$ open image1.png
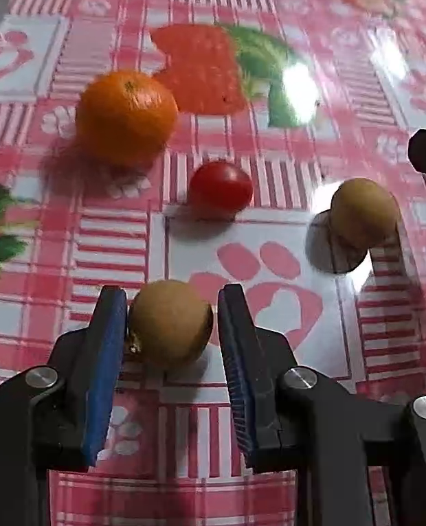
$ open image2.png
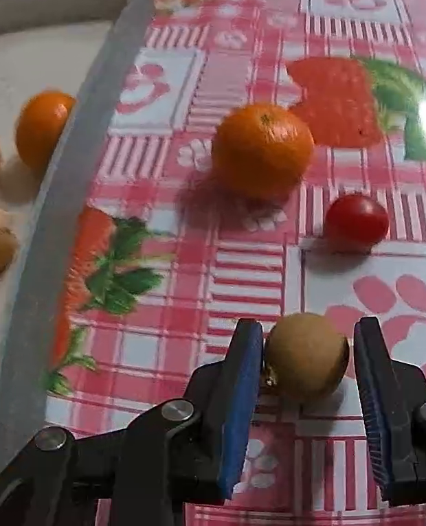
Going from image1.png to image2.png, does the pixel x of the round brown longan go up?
Yes.

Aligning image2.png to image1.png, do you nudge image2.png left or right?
Left.

